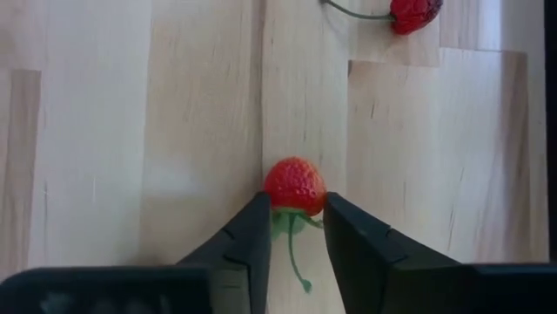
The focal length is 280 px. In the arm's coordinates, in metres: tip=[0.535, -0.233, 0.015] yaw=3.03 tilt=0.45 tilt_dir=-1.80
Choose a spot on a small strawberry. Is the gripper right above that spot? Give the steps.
Small strawberry: at (294, 187)
Spot straight below the gripper: (305, 203)
Error right in the picture: about -0.005 m
Error up in the picture: about 0.007 m
Picture right, in the arm's axes = (cos(yaw), sin(yaw)) = (cos(3.03), sin(3.03)) = (-0.994, 0.111)
Picture up, in the arm's axes = (-sin(yaw), cos(yaw)) = (-0.111, -0.994)
Move = error right * picture right + error up * picture up = -0.005 * (-0.994, 0.111) + 0.007 * (-0.111, -0.994) = (0.004, -0.008) m
New position = tip + move = (0.535, -0.233) + (0.004, -0.008) = (0.539, -0.241) m
Distance to move = sqrt(0.004^2 + (-0.008)^2) = 0.009 m
Lined up (within 0.02 m)? 0.009 < 0.02, so yes
